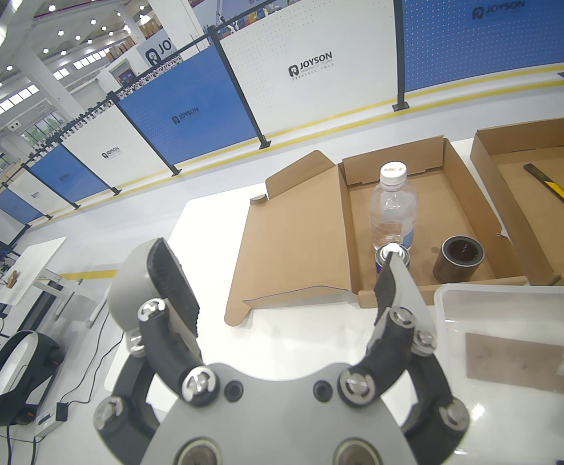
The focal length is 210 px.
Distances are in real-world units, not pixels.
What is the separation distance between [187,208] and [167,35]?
2.828 meters

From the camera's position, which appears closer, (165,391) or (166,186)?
(165,391)

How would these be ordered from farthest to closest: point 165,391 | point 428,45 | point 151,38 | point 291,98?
point 151,38
point 291,98
point 428,45
point 165,391

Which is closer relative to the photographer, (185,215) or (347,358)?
(347,358)

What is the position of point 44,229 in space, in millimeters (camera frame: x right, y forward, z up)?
(-5112, 4173, 90)

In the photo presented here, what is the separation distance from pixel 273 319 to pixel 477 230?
0.388 m

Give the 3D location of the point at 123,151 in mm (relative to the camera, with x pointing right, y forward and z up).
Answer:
(-2353, 3068, 1206)

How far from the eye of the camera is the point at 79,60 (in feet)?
10.613

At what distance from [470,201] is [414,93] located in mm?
2319

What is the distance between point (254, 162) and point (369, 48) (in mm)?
1472

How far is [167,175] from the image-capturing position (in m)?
3.198

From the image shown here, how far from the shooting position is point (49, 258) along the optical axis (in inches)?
57.50

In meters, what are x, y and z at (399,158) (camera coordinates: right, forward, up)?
(0.253, 0.461, 0.160)

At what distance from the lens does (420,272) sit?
0.353 m

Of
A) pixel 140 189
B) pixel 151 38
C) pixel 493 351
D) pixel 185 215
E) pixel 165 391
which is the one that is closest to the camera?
pixel 493 351

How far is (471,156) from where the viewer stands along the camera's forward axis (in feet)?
1.428

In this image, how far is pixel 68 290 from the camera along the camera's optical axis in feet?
6.948

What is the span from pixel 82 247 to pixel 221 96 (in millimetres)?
2825

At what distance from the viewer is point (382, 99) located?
2.127 meters

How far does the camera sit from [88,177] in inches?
141.18

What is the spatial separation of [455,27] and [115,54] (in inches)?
163.15

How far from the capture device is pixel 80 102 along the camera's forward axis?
3.272 m

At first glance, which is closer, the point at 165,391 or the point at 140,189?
the point at 165,391
